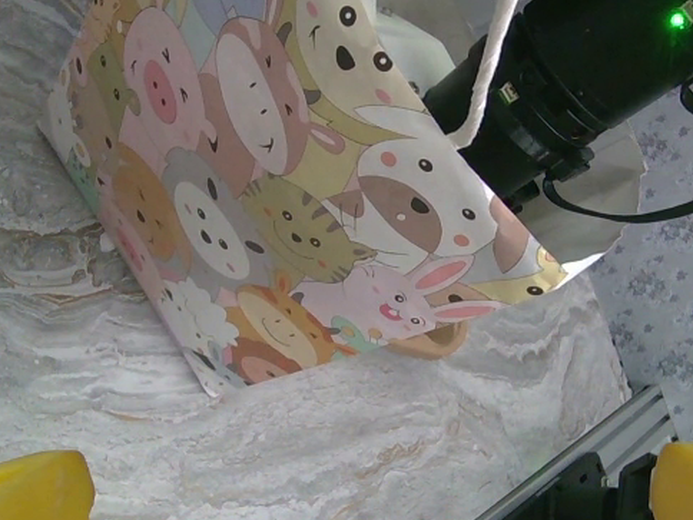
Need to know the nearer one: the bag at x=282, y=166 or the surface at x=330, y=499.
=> the bag at x=282, y=166
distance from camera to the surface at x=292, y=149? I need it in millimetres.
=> roughly 201 mm
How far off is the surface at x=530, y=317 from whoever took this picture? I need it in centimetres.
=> roughly 62.5 cm
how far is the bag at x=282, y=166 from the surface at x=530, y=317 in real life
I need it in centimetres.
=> roughly 48.6 cm
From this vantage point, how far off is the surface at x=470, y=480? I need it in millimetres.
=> roughly 495 mm
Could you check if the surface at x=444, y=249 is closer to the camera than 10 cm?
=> no
